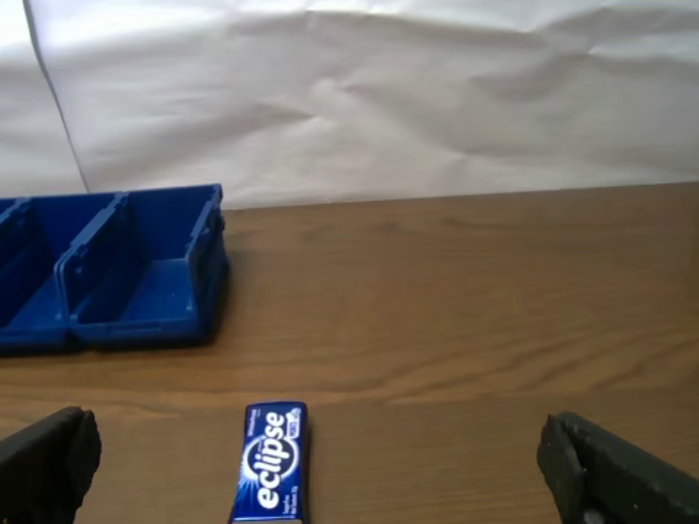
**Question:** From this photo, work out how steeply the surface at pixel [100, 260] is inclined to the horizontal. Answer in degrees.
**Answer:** 89°

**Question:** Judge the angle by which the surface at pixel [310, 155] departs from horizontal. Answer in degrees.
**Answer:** 88°

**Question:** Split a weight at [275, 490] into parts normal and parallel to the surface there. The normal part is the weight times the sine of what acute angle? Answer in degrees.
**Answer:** 85°

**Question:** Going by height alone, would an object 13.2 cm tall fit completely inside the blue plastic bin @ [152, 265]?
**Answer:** no

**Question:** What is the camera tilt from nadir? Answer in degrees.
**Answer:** 60°

